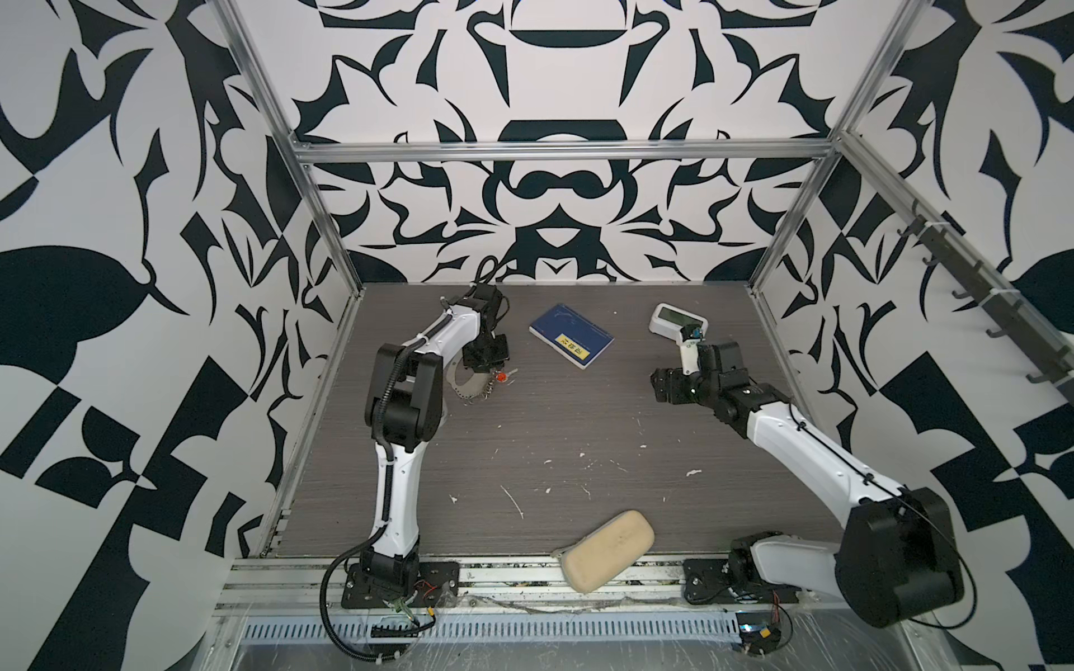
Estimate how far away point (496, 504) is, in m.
0.851
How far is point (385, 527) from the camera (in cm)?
63.0
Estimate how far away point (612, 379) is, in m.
1.058
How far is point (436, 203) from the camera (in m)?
1.067
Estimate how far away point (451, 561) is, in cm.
77.3
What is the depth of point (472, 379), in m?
1.025
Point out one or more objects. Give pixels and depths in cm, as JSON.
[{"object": "small circuit board", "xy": [759, 633], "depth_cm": 71.6}, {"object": "white cable duct", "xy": [642, 625], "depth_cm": 71.9}]
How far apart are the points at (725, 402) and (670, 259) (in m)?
0.677
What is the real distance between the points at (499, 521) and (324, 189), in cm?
85.8
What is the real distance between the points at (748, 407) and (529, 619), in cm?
51.3
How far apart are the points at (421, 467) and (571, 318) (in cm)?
60.8
